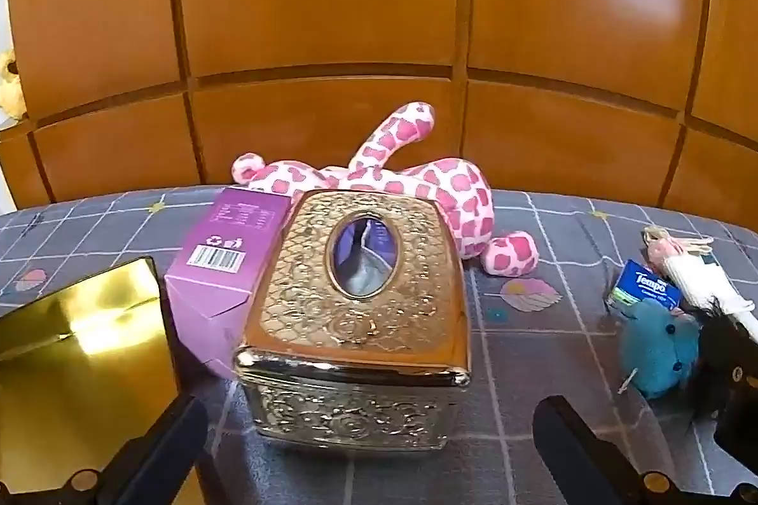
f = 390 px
### Reading this photo left to right like a line of text, which comes first, the blue plush toy or the pink plush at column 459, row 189? Return JSON.
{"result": "the pink plush"}

### Which direction, left or right, would the blue plush toy need to go to end up on the other side of the pink plush as seen by the camera? Return JSON.
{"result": "left"}

### In a 1x2 grid whose cells are indexed by increasing x, which cell contains the wooden headboard at column 643, row 20, column 1 or column 0? Return JSON.
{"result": "column 1"}

